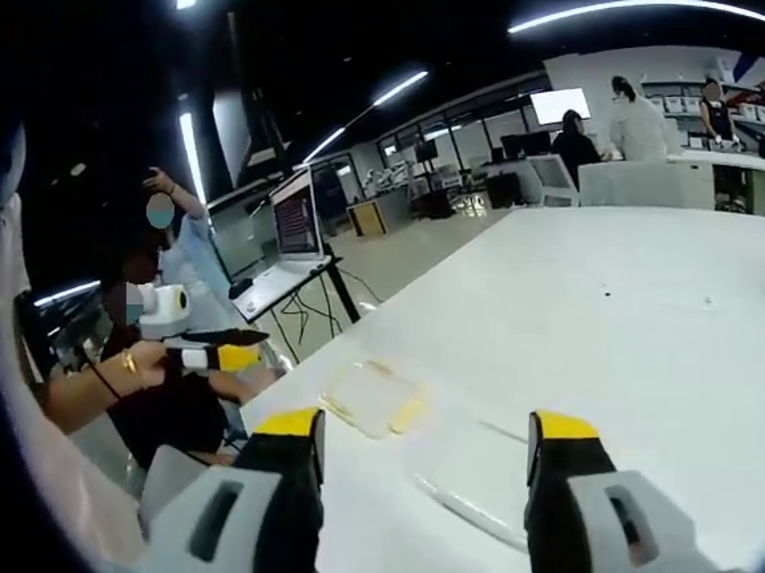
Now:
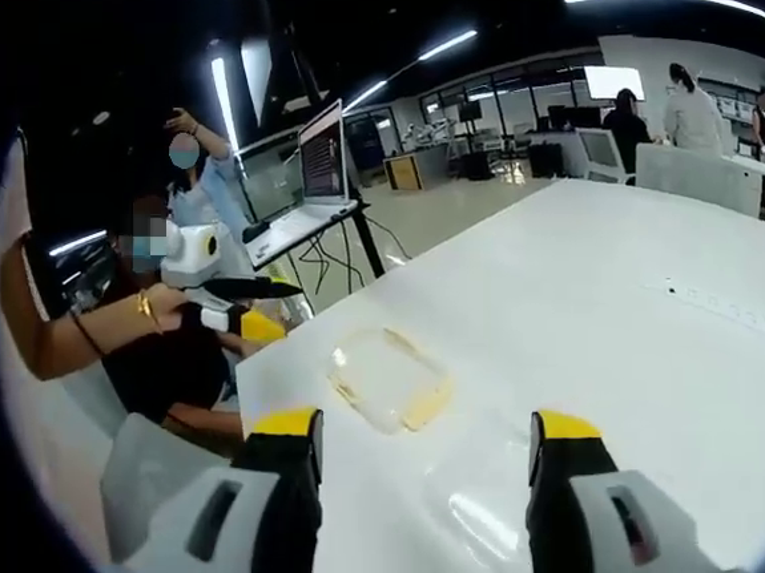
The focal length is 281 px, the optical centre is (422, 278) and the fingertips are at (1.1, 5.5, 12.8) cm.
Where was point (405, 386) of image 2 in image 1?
[389, 401]
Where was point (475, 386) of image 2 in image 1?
[448, 394]
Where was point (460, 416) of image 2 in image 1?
[437, 418]
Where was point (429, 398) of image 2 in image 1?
[411, 408]
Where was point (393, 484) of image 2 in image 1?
[389, 477]
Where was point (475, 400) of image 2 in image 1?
[448, 405]
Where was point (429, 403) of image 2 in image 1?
[412, 412]
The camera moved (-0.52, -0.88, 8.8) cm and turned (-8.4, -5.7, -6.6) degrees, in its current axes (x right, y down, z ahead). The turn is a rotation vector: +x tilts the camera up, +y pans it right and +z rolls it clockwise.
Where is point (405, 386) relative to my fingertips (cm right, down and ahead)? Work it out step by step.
Match in image 1: (389, 401)
Lens distortion: too large to triangulate
Depth by eye ≈ 31.5 cm
Right of the camera ≈ -2.0 cm
Down from the camera ≈ 12.8 cm
From the fingertips = (right, down, depth) - fingertips = (-2.0, 12.8, 31.5) - (1.1, 5.5, 12.8) = (-3.1, 7.3, 18.7) cm
If I closed now, would that point be between the fingertips? no
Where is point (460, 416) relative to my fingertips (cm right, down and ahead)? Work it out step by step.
Match in image 1: (437, 418)
Lens distortion: small
Corrected for the turn = (437, 418) rotated by (8.4, 5.7, 6.6) degrees = (450, 373)
Shift in y = 373 - 416 = -43 px
Pixels from centre = 373 - 278 = 95 px
Depth = (focal length × move down - pixels from centre × move ahead) / shift = (281 × (-0.88) - 95 × 8.8) / (-43) = (-247.28 - 836) / (-43) = -1083.28 / (-43) = 25.2 cm
Right of the camera ≈ 3.8 cm
Down from the camera ≈ 13.8 cm
From the fingertips = (right, down, depth) - fingertips = (3.8, 13.8, 25.2) - (1.1, 5.5, 12.8) = (2.7, 8.3, 12.4) cm
If I closed now, would that point be between the fingertips? no
